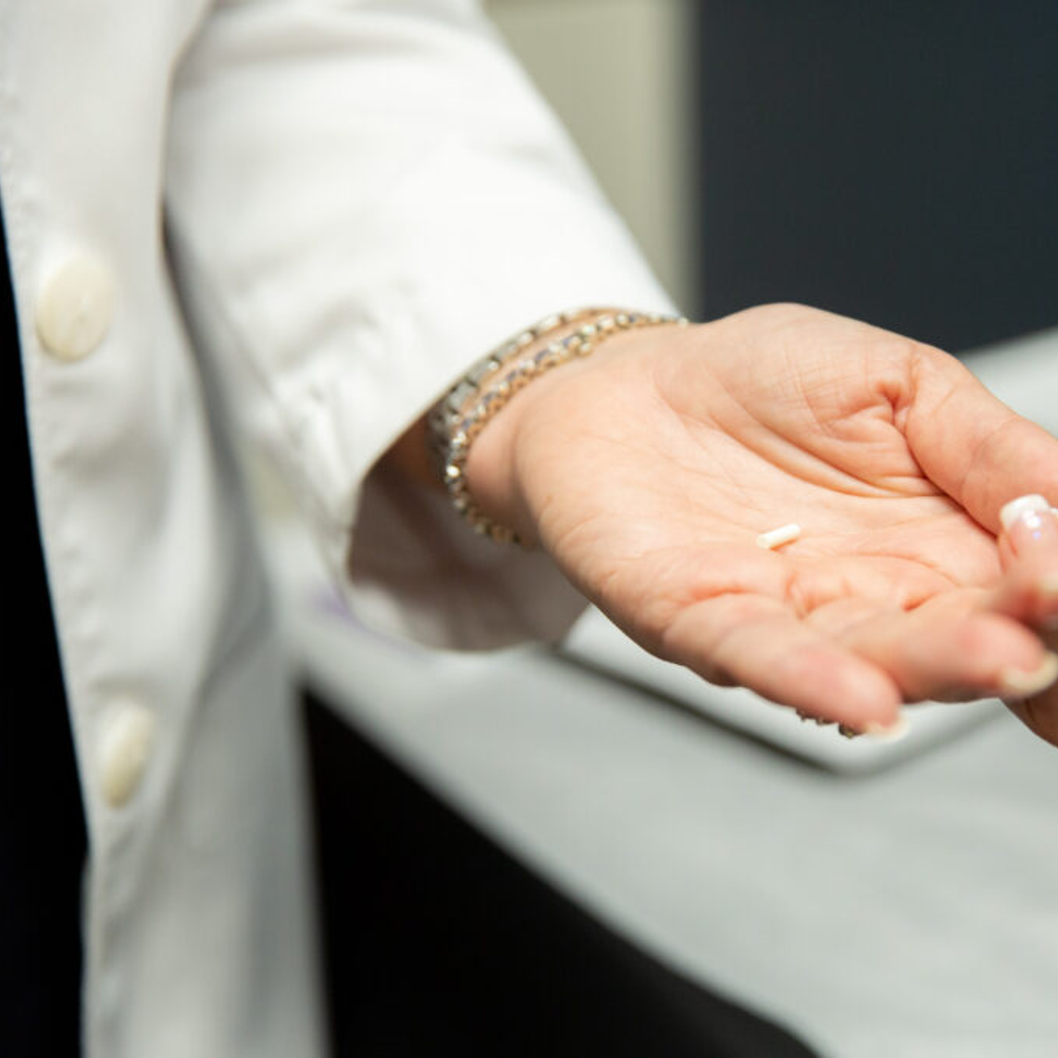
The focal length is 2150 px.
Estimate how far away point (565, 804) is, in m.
0.555
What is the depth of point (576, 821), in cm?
54.7
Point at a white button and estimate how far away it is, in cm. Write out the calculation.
Location: (75, 307)
Edge pixels: (59, 357), (93, 255)
Size in the image = sqrt((93 - 59)^2 + (357 - 255)^2) = 108 px
True size: about 2.2 cm
Depth = focal length * true size / size in the image = 2150 * 2.2 / 108 = 43.8 cm
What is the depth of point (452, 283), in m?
0.461
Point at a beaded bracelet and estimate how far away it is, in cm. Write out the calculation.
Location: (509, 382)
Edge pixels: (442, 483), (591, 309)
Size in the image = sqrt((591 - 442)^2 + (483 - 309)^2) = 229 px
True size: about 4.8 cm
Depth = focal length * true size / size in the image = 2150 * 4.8 / 229 = 45.1 cm
